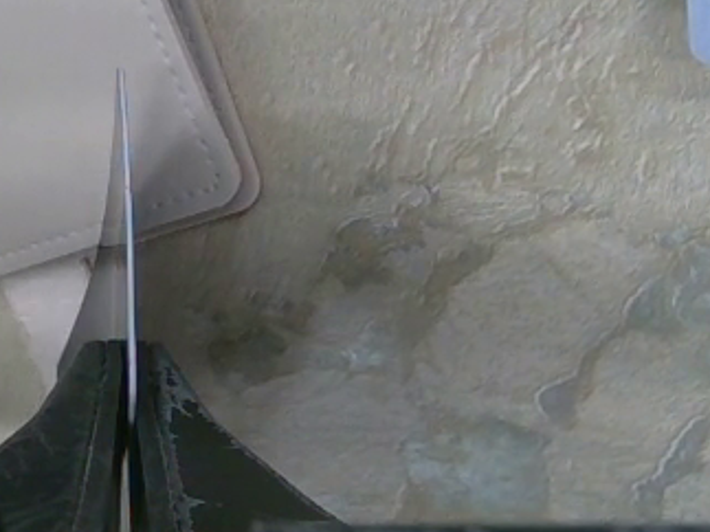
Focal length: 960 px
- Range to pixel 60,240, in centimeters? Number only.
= 16.9
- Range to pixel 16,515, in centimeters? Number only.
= 7.6
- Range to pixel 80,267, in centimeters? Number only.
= 18.4
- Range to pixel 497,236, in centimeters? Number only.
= 16.3
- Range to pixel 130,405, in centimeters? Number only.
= 11.2
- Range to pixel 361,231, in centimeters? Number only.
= 16.9
